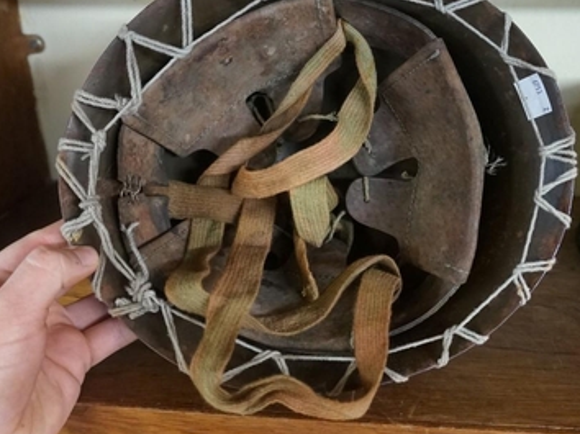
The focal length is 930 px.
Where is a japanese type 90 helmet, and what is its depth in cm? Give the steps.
Pixel: (318, 179)
Endpoints: (63, 208), (569, 144)
Span in the image = √((569 - 63)² + (208 - 144)²) = 510 px
True span ≈ 27.0 cm
Distance from the camera = focal length · true span / span in the image = 930 · 27.0 / 510 = 49.2 cm
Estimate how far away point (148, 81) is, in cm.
47.1
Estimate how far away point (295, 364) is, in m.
0.515
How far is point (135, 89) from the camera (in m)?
0.463
